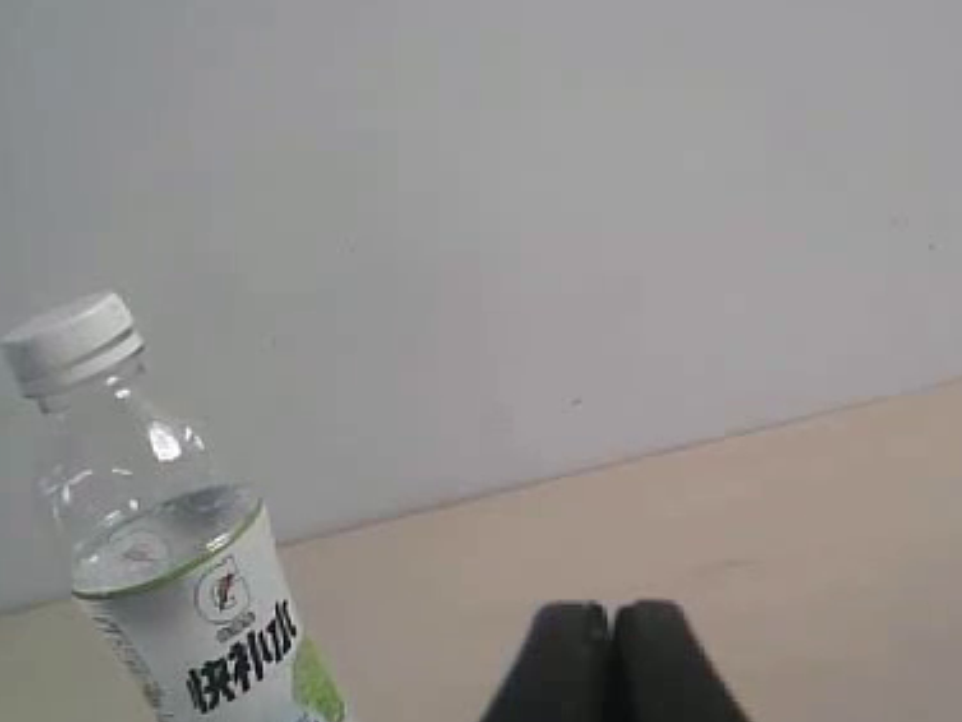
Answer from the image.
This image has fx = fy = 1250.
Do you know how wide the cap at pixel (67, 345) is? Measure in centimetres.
Probably around 2.5 cm.
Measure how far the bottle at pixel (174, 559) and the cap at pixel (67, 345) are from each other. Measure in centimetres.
Roughly 8.0 cm.
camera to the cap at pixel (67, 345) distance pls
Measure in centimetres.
Around 41.9 cm.
